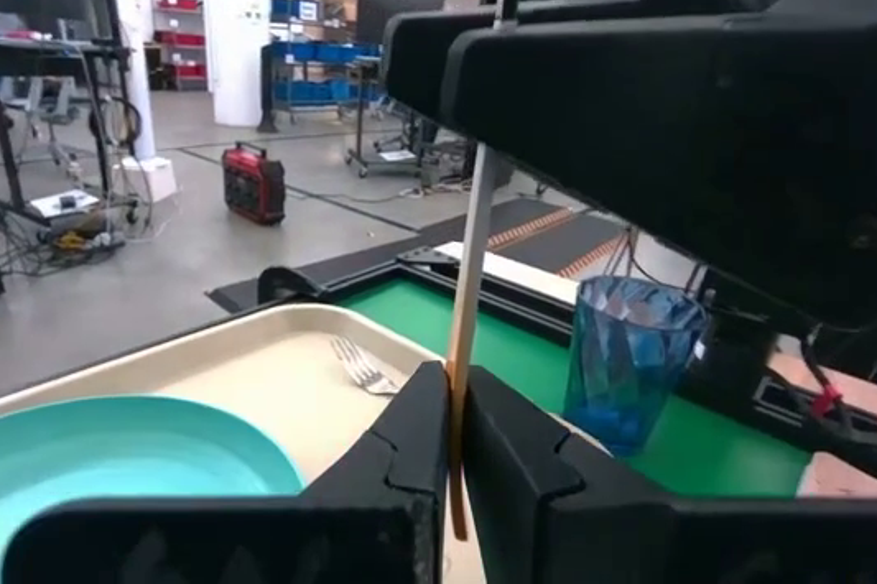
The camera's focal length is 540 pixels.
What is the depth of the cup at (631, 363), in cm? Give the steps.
Real span ≈ 8.0 cm
Endpoints: (572, 333), (675, 386)
Span in pixels = sqrt((675 - 572)^2 + (386 - 333)^2) = 116 px
Distance = focal length * real span / span in pixels = 540 * 8.0 / 116 = 37.2 cm
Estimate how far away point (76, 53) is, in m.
2.831
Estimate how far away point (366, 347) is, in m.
0.499
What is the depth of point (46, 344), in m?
2.092
